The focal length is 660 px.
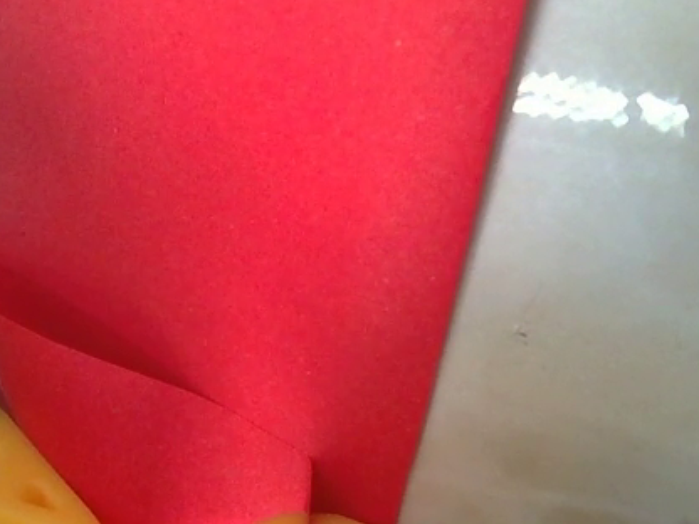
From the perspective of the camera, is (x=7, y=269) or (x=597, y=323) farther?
(x=7, y=269)

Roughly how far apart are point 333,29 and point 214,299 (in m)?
0.038

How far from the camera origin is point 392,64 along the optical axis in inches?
2.71

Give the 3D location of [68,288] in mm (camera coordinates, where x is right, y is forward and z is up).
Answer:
(-45, 103, -4)

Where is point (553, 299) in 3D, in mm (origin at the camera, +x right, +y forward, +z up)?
(20, 66, -4)

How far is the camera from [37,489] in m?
0.097

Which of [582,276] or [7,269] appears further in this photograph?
[7,269]

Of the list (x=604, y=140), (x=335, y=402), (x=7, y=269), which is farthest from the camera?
(x=7, y=269)

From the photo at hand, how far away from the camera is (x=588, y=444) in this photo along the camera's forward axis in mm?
68

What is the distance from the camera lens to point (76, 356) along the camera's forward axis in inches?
3.94

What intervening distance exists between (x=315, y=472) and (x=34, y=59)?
7.2 centimetres

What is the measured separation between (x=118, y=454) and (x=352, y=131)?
6.2 cm

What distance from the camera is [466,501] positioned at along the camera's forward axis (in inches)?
3.02

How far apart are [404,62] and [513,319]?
0.028 m

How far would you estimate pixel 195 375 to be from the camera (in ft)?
0.303

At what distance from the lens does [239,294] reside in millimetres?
86

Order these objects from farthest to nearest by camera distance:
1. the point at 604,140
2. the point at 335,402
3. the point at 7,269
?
the point at 7,269, the point at 335,402, the point at 604,140

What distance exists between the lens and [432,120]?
0.223ft

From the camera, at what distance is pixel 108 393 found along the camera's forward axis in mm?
98

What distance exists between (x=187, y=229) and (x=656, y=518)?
0.064m

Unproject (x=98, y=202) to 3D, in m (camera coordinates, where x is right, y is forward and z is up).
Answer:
(-0.037, 0.095, 0.009)

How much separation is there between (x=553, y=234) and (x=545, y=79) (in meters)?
0.014

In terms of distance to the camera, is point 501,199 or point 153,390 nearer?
point 501,199
